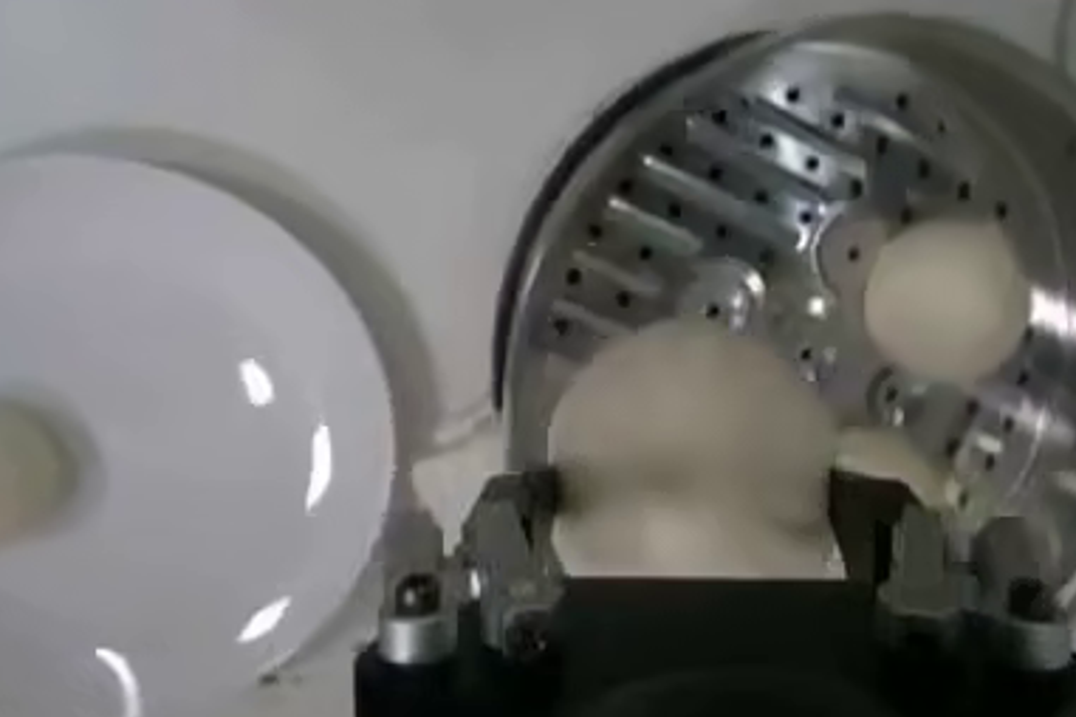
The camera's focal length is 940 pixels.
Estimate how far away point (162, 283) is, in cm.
50.5
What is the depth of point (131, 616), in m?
0.53
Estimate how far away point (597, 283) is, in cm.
41.3
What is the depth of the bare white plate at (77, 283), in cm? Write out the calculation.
True span ≈ 31.0 cm
Edges: (31, 709), (114, 162)
Apparent span = √((114 − 31)² + (709 − 162)²) = 553 px
Distance = focal length × true span / apparent span = 940 × 31.0 / 553 = 52.7 cm
